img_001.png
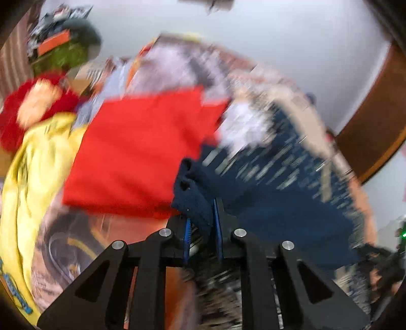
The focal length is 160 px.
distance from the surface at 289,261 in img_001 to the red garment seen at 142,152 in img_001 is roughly 0.21 m
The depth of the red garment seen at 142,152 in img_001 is 0.21 m.
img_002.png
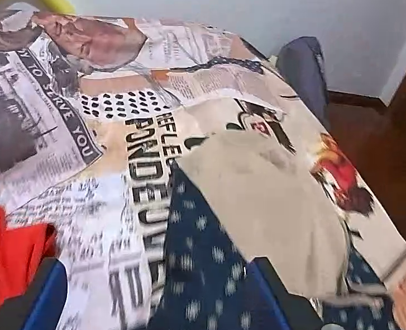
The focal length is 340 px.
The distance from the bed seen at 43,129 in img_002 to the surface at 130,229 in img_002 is 0.19 m.
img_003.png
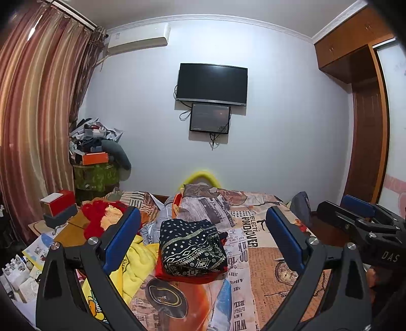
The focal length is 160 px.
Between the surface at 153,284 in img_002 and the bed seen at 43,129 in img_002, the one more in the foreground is the surface at 153,284 in img_002.
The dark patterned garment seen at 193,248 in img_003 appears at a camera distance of 0.42 m.
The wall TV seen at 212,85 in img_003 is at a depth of 1.46 m.
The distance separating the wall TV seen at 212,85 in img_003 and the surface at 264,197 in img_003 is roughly 1.18 m.
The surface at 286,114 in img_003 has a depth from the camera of 1.54 m.
